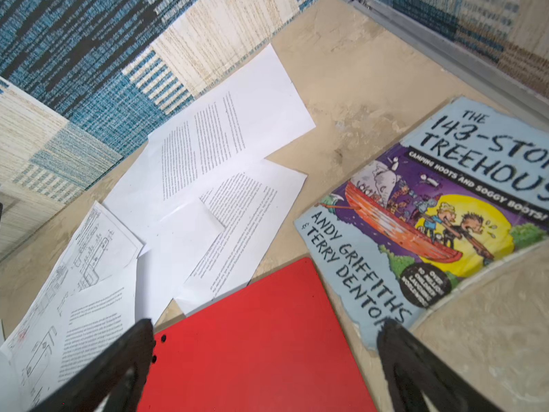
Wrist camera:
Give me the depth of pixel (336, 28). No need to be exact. approximately 360 mm
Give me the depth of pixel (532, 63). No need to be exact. approximately 244 mm
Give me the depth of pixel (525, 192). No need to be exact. approximately 169 mm
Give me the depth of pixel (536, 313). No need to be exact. approximately 166 mm
